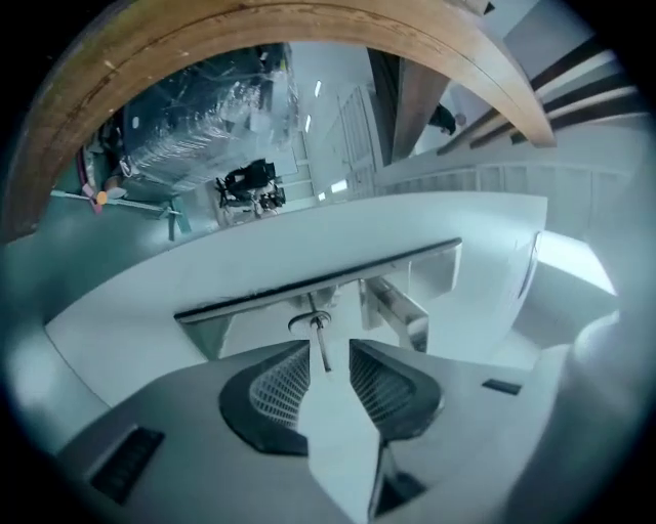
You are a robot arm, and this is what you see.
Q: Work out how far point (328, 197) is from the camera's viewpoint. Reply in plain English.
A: Along the camera's viewing axis, point (328, 197) is 13 ft out.
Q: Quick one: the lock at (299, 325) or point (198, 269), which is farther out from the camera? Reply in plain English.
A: Between point (198, 269) and the lock at (299, 325), the object deeper in the scene is the lock at (299, 325).
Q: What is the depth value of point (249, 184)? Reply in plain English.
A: The z-distance from the camera to point (249, 184) is 8 ft.
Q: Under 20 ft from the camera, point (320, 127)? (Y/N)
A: Y.
